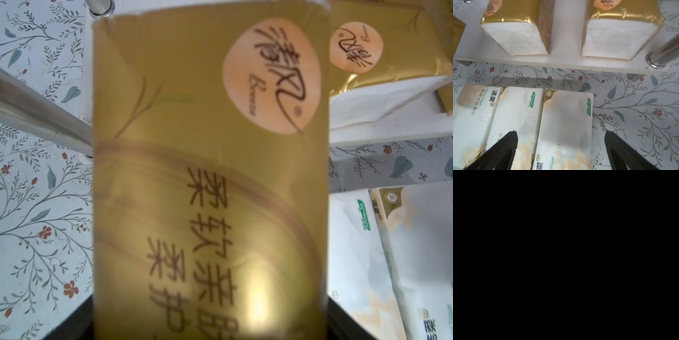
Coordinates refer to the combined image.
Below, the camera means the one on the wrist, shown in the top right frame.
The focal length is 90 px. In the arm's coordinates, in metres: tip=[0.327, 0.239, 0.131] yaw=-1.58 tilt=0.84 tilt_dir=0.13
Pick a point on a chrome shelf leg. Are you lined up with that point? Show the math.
Chrome shelf leg: pixel (668, 48)
Going straight down, the gripper lands at: (567, 132)
Error right in the picture ~ 0.145 m
Error up in the picture ~ 0.102 m
Picture right, in the arm's axes = (cos(yaw), sin(yaw)) = (cos(-1.58), sin(-1.58)) = (-0.009, -1.000)
Picture up, in the arm's axes = (-sin(yaw), cos(yaw)) = (1.000, -0.009)
Move = error right * picture right + error up * picture up = 0.145 * (-0.009, -1.000) + 0.102 * (1.000, -0.009) = (0.101, -0.146) m
Target = tip + move = (0.327, 0.239) + (0.101, -0.146) = (0.428, 0.093) m
Distance to move = sqrt(0.101**2 + (-0.146)**2) = 0.178 m
Lined up (within 0.02 m)? 0.178 >= 0.02, so no
